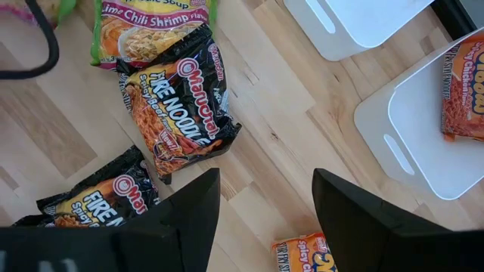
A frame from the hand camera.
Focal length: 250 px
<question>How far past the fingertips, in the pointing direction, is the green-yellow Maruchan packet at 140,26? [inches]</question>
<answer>7.8</answer>
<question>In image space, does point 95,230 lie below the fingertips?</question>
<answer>yes</answer>
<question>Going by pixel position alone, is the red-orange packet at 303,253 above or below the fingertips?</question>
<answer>below</answer>
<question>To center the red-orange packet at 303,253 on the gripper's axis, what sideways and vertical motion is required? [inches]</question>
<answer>right: 2.4 and down: 7.0</answer>
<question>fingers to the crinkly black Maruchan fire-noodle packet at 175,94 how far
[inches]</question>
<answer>7.3</answer>
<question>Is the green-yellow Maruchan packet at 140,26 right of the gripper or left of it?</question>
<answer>left</answer>
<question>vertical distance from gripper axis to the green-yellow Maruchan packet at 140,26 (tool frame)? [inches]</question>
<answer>up: 3.0</answer>
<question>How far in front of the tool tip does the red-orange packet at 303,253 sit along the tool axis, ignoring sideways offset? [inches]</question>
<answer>5.1</answer>
